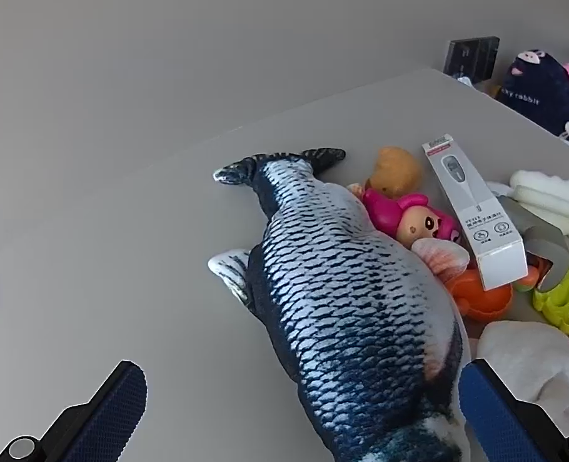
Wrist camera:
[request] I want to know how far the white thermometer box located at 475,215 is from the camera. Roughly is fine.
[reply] 19 centimeters
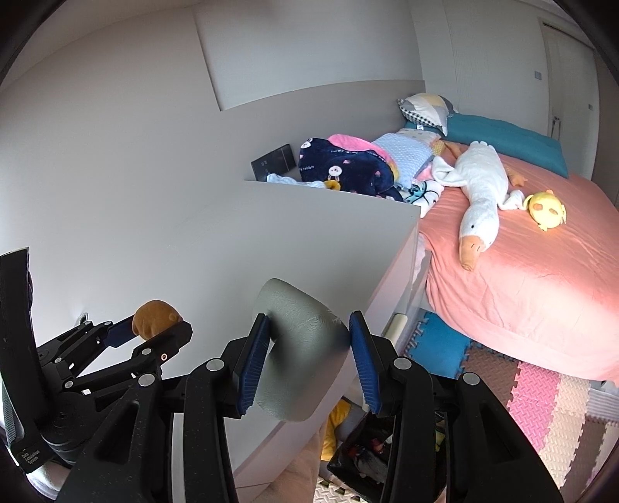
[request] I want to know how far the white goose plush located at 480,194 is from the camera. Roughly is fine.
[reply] 70 centimeters
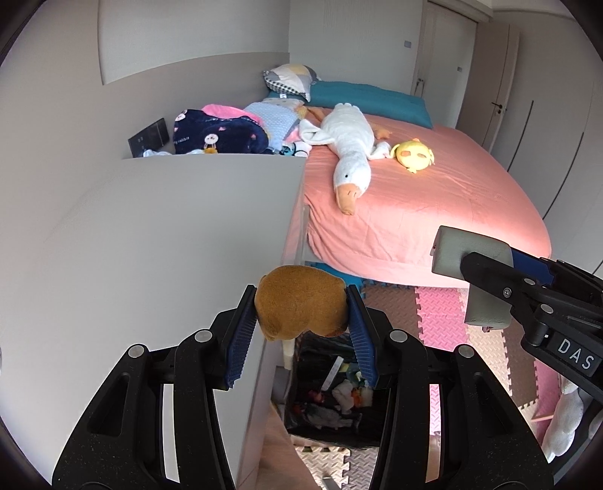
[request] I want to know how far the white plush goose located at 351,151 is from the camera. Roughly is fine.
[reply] 88 centimeters
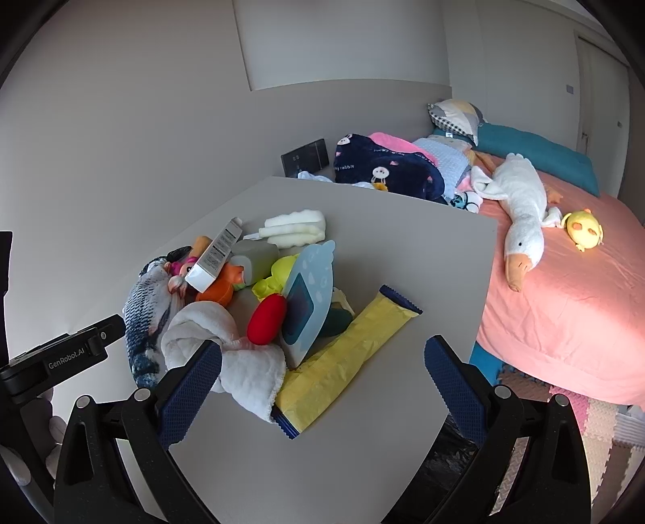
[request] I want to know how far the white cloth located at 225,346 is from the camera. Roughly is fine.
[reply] 18 centimeters
